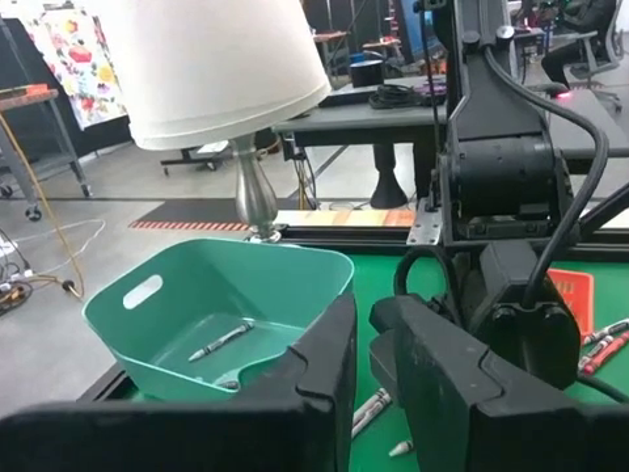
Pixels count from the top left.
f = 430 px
Operator: Which is farther away in this picture, the spot at (x=71, y=270) or the spot at (x=85, y=344)?
a) the spot at (x=85, y=344)
b) the spot at (x=71, y=270)
Robot: b
Operator: distance camera the spot at (x=454, y=164)
a) 13.8 centimetres
b) 19.4 centimetres
c) 38.4 centimetres
d) 27.3 centimetres
Robot: d
Operator: Estimate the true distance between the spot at (x=172, y=55) and the spot at (x=454, y=164).
a) 48.7 centimetres
b) 20.3 centimetres
c) 31.4 centimetres
d) 13.1 centimetres
Robot: c
Operator: How far is it from the spot at (x=71, y=270) over to the spot at (x=85, y=344)?
a) 94.7 centimetres
b) 189.4 centimetres
c) 133.9 centimetres
d) 267.9 centimetres
Robot: a
Operator: From where this photo was taken, how far away is the spot at (x=186, y=146)?
a) 14.9 centimetres
b) 8.4 centimetres
c) 46.9 centimetres
d) 26.5 centimetres
Robot: c
Operator: So how far away from us is the spot at (x=172, y=55) in this picture?
a) 66.8 centimetres
b) 43.4 centimetres
Robot: b
